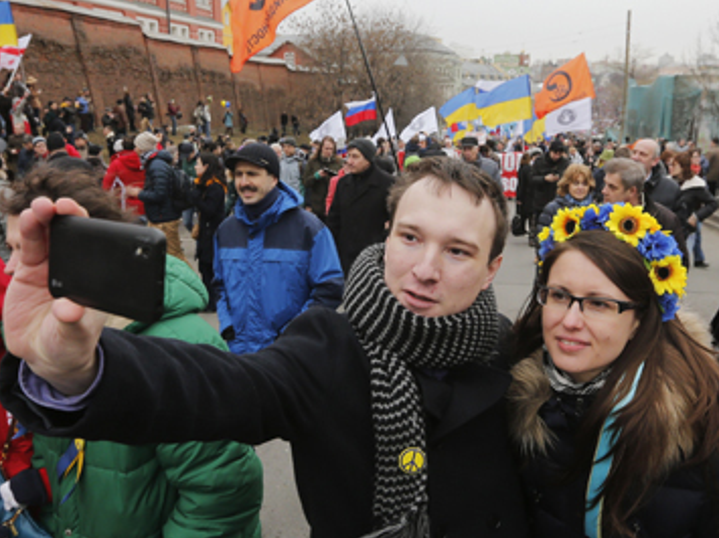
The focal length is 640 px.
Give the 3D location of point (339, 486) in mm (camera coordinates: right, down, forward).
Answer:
(-37, 451, 1310)

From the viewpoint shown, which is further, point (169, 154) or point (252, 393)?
point (169, 154)

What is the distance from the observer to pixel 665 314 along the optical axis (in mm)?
1576

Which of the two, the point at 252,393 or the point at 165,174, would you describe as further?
the point at 165,174

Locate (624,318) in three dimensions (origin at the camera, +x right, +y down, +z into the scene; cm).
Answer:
(66, 12, 151)

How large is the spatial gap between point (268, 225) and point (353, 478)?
8.64 feet

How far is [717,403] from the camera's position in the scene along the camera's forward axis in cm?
144

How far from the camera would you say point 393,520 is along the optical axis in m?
1.30

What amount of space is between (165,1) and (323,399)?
44.1 m

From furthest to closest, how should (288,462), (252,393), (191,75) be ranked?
(191,75) > (288,462) > (252,393)

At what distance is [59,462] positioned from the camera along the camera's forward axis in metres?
1.89

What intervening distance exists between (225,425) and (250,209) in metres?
2.75

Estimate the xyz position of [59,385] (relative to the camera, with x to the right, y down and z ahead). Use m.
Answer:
(-0.42, 0.17, 0.94)

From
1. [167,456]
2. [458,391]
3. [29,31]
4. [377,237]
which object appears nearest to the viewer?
[458,391]

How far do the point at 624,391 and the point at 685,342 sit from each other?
0.86ft

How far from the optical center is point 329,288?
3802mm

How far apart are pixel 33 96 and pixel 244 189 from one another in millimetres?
17995

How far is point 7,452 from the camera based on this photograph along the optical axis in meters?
2.20

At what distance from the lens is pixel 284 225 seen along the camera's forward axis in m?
3.79

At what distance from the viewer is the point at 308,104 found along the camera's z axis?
3975 cm

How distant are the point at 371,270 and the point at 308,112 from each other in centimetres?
3947

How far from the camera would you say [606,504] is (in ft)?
4.62

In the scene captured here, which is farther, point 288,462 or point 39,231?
point 288,462
